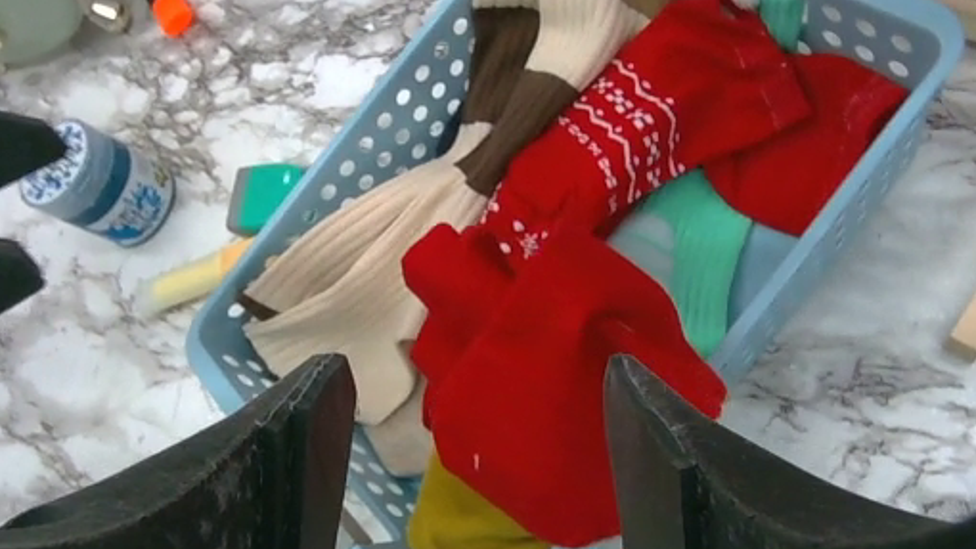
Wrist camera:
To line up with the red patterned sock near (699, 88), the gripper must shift right.
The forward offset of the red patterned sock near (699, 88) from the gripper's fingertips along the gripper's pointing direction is 189 millimeters.
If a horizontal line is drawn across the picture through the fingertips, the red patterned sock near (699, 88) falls above it.
